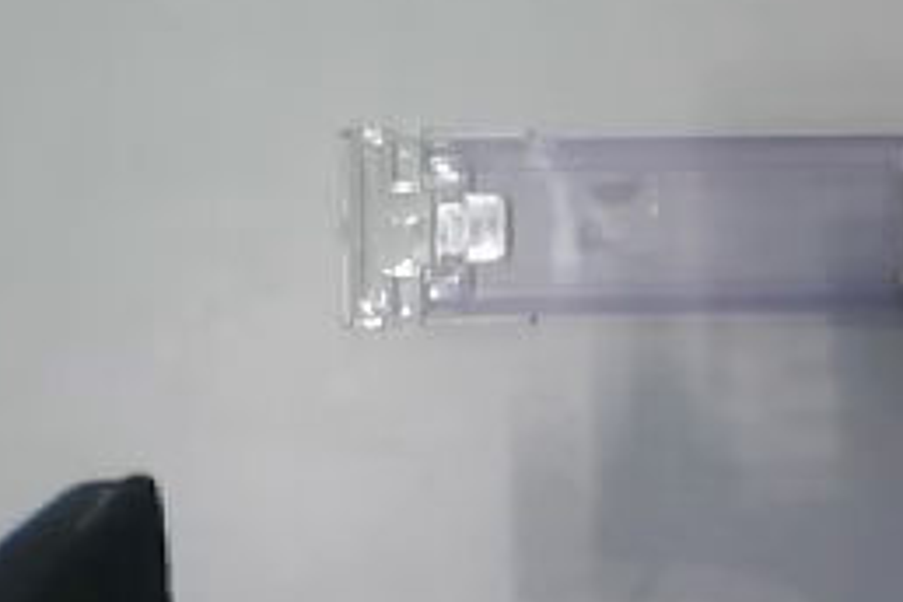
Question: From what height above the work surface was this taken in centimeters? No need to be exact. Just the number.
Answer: 33

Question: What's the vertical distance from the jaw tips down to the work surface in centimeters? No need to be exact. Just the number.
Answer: 21

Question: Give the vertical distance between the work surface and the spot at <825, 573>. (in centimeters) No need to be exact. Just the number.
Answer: 0

